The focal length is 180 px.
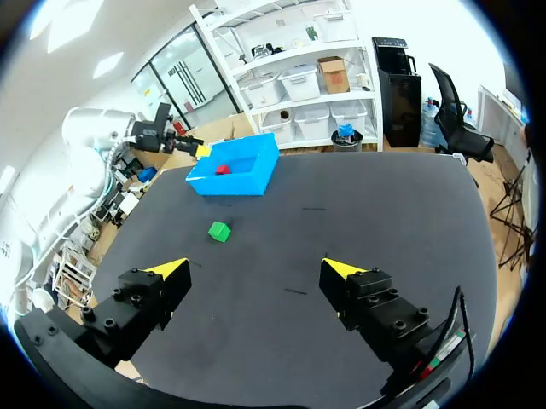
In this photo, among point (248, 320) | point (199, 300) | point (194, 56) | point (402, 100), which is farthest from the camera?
point (194, 56)

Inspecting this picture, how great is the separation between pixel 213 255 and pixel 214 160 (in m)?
0.33

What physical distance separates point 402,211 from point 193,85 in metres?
4.17

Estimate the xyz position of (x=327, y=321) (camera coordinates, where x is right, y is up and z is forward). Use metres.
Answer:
(0.089, -0.170, 0.196)

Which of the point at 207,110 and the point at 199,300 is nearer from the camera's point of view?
the point at 199,300

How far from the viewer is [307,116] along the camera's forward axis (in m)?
1.44

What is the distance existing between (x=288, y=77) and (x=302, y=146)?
674 millimetres

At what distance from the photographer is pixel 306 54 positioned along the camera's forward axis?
123.9 centimetres

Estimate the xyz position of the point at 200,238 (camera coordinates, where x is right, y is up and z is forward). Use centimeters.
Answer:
(-14.8, -9.2, 40.1)

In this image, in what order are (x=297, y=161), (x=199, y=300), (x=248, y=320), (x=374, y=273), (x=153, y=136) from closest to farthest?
(x=374, y=273) < (x=248, y=320) < (x=199, y=300) < (x=153, y=136) < (x=297, y=161)

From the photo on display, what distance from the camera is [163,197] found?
24.22 inches

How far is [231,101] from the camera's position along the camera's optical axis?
130.41 inches

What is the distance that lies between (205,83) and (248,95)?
257.1 cm

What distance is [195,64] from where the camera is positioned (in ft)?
8.86

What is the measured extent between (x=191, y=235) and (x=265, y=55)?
142.3cm

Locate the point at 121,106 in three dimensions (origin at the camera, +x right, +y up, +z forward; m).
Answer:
(-3.631, 2.395, 3.087)

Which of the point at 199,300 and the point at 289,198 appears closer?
the point at 199,300

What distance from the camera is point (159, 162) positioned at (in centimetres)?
302.5

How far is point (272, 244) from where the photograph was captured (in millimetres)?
323

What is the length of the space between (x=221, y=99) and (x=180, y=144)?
3.62 meters

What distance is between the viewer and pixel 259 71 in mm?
1534

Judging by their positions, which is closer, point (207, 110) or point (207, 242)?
point (207, 242)

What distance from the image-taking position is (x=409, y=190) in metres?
0.27
